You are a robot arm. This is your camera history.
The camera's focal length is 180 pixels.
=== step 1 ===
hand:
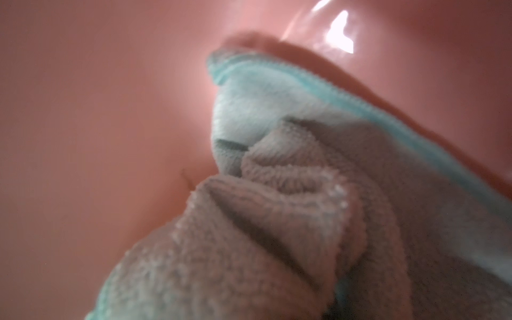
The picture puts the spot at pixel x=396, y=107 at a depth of 77mm.
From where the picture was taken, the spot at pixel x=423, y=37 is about 74mm away.
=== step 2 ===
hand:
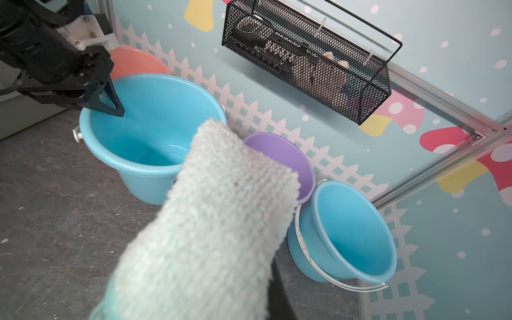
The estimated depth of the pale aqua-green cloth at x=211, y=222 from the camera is 53mm.
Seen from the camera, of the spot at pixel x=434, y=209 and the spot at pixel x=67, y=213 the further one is the spot at pixel x=434, y=209.
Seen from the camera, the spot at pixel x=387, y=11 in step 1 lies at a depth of 76mm.
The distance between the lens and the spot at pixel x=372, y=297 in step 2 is 535mm.
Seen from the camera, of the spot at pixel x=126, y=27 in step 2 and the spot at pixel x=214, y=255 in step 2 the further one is the spot at pixel x=126, y=27 in step 2.
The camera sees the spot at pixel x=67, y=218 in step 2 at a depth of 382mm.
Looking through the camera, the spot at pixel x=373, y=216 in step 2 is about 479mm away.
